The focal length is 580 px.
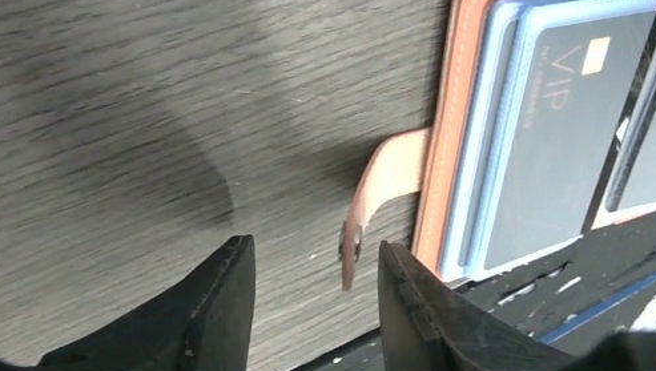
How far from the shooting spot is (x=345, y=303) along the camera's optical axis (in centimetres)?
19.3

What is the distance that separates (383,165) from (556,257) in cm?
11.6

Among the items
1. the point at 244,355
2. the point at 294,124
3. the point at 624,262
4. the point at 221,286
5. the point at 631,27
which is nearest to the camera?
the point at 221,286

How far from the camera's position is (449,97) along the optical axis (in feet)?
0.52

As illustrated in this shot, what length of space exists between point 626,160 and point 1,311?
20.1cm

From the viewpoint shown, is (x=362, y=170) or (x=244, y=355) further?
(x=362, y=170)

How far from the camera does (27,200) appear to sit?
0.12 meters

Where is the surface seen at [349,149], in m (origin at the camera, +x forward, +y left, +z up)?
(0.159, -0.006, 0.010)

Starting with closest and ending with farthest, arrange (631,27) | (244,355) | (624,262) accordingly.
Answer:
(244,355) < (631,27) < (624,262)

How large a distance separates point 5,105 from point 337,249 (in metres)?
0.10

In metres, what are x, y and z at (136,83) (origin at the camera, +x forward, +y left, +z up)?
(0.122, 0.041, 0.022)

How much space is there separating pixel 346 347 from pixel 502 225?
7.1 cm

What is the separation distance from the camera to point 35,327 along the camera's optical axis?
143 mm

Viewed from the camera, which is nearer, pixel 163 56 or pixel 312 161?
pixel 163 56

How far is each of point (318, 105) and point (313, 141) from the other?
0.034 ft

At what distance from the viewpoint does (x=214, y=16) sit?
0.12 m

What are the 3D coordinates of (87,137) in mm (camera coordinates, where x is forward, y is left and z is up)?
(124, 52, 10)

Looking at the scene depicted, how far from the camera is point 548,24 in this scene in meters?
0.15

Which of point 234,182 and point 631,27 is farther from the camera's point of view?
point 631,27

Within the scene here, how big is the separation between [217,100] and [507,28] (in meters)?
0.08

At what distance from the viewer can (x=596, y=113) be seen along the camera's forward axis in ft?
0.60

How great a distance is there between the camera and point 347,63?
0.14m

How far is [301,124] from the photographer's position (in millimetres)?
148
